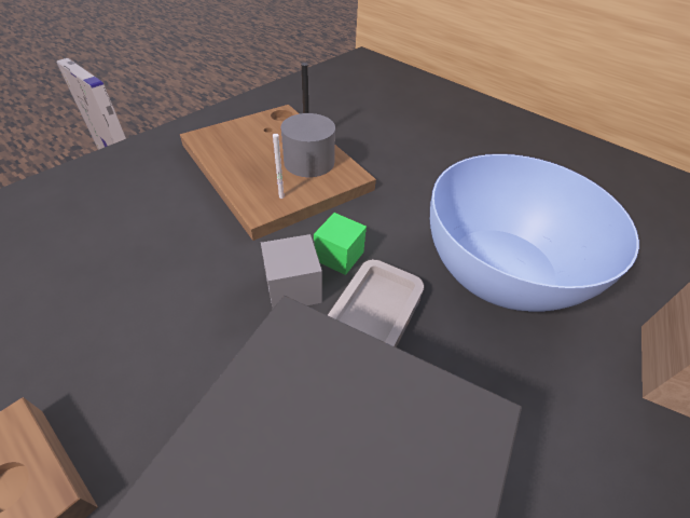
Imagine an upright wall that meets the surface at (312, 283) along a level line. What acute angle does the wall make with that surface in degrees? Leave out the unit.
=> 0
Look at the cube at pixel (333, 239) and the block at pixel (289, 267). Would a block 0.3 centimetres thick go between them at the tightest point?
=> yes
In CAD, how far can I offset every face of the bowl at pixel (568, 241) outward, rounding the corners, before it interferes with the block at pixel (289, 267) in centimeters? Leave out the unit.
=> 7.6
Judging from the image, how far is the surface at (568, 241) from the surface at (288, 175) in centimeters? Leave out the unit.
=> 23.0
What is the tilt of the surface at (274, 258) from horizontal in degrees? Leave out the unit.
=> 0
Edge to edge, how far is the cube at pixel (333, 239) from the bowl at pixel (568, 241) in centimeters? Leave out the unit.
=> 4.6
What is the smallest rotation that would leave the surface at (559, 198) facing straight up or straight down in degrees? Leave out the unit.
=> 72
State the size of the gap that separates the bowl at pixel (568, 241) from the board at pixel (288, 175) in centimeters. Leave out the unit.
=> 7.5
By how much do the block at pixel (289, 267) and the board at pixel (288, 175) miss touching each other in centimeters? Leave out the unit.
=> 3.7
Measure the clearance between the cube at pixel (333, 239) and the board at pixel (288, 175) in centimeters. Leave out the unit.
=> 3.2
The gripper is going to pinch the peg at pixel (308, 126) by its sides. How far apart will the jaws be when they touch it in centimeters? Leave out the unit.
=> 4.6
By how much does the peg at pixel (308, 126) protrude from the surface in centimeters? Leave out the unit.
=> 3.5
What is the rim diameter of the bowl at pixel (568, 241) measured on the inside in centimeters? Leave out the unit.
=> 12.4
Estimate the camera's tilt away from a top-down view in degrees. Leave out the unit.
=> 42
